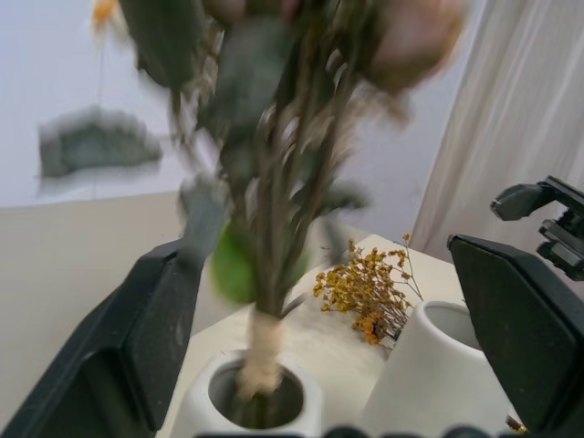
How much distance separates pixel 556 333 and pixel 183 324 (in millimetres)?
74

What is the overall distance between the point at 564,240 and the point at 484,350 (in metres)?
0.241

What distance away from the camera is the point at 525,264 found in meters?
0.075

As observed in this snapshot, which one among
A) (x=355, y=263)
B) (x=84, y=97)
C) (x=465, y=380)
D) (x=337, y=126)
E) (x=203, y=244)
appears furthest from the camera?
(x=84, y=97)

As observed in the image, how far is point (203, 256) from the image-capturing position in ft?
0.303

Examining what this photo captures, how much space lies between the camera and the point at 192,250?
0.284 ft

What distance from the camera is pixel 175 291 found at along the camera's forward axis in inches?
3.01

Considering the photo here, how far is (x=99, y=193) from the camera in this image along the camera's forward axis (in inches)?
23.65

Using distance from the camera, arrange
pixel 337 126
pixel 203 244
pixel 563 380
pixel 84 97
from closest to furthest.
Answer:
pixel 563 380, pixel 203 244, pixel 337 126, pixel 84 97

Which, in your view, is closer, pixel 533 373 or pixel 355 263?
pixel 533 373

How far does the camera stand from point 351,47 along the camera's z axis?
0.367ft

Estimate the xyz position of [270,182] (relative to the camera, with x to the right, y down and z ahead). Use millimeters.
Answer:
(-9, -15, 137)

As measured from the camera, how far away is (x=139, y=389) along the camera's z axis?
2.47 inches

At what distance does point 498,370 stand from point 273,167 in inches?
3.67

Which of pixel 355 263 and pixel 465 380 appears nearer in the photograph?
pixel 465 380

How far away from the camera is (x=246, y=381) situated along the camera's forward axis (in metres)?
0.163

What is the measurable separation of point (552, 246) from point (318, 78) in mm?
249

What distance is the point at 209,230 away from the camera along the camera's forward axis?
0.327ft

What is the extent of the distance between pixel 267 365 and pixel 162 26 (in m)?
0.133

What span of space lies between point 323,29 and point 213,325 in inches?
12.78

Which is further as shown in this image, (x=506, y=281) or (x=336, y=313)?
(x=336, y=313)

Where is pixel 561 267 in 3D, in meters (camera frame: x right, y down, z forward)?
(0.202, 0.034, 0.268)

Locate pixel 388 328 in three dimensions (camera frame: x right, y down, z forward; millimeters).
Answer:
(106, 119, 403)
